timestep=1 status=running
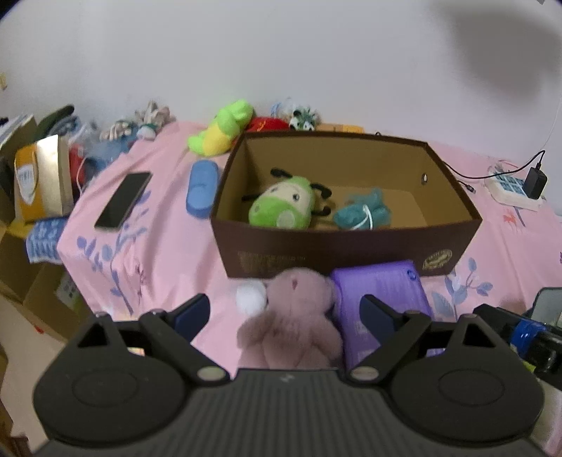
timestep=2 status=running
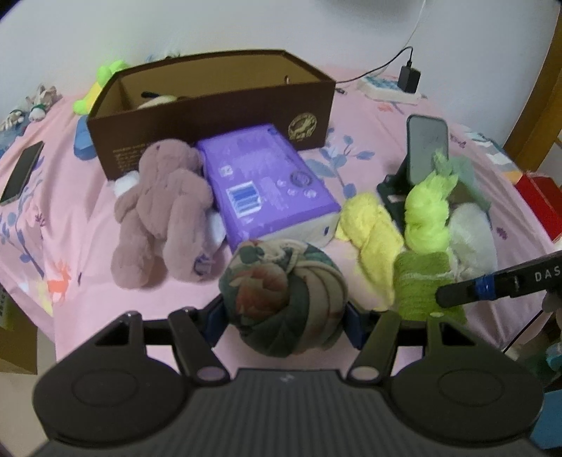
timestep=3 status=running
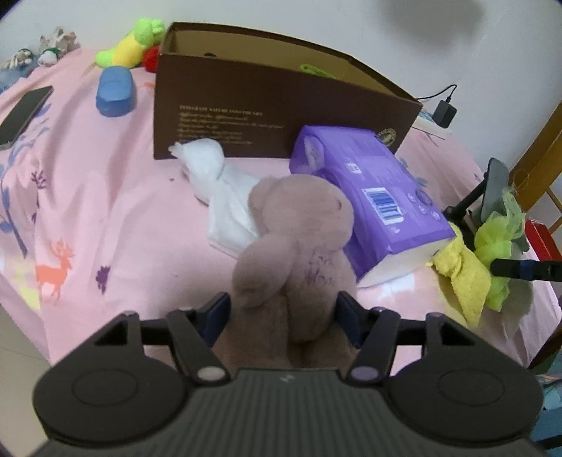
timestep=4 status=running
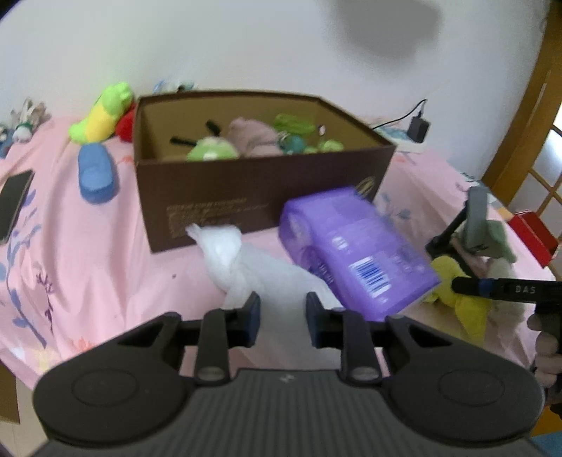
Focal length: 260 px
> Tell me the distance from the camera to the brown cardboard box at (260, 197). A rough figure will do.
0.26 m.
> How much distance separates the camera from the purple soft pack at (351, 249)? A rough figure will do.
0.24 m.
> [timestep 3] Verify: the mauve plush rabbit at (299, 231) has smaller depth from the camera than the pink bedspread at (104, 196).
Yes.
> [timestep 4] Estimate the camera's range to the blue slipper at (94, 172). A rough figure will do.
0.30 m.
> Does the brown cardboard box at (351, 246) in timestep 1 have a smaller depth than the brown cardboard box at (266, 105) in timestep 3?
No.
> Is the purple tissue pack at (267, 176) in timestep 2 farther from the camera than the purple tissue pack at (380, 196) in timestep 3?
Yes.
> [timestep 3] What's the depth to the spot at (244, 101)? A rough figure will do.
0.21 m.
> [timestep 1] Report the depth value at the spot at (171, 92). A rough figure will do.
0.64 m.
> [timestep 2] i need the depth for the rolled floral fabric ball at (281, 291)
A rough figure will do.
0.12 m.
